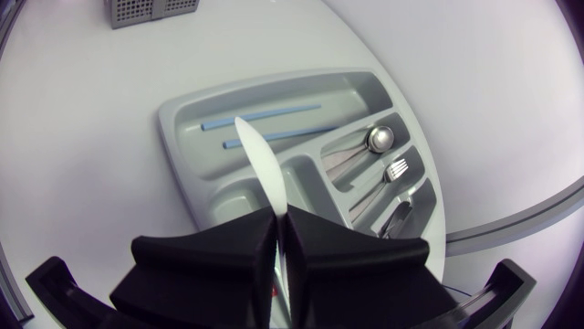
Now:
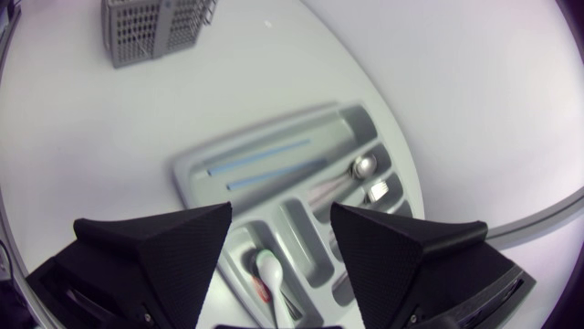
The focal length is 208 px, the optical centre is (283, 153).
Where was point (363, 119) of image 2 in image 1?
[375, 86]
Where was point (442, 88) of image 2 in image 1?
[452, 67]
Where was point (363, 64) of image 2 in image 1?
[371, 47]
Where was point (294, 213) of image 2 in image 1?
[304, 179]
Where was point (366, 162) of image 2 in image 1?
[382, 134]
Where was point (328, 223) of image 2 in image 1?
[346, 190]
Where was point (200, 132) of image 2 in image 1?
[195, 85]
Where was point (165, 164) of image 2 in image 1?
[152, 113]
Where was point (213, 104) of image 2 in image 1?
[213, 61]
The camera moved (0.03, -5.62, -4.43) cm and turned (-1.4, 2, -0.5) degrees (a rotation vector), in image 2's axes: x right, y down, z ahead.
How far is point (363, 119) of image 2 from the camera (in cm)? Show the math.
Match in image 1: (375, 86)
Lens distortion: too large to triangulate
Depth ≈ 39.0 cm
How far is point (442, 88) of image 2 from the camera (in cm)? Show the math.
Match in image 1: (452, 67)
Lens distortion: too large to triangulate
Depth ≈ 45.5 cm
